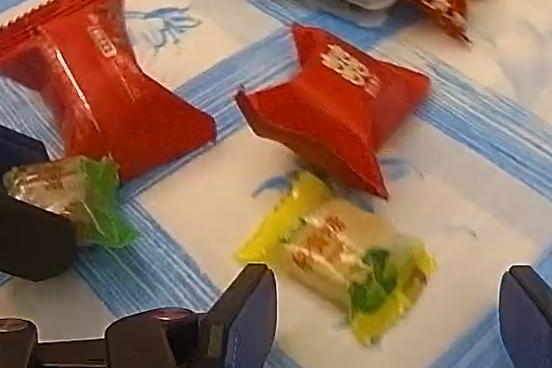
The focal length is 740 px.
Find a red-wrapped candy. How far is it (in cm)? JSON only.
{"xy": [69, 48], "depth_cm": 19.7}
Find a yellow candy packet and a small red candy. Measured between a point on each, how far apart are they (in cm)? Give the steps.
Yellow candy packet: pixel (315, 240), depth ≈ 17.9 cm
Small red candy: pixel (342, 102), depth ≈ 19.5 cm
Difference in the image plane ≈ 3.4 cm
Depth difference = 19.5 - 17.9 = 1.6 cm
Total distance = √(difference in the image plane² + depth difference²) = √(3.4² + 1.6²) = 3.8 cm
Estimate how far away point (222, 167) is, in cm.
21.0
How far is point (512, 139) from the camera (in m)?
0.225
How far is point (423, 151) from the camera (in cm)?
21.9
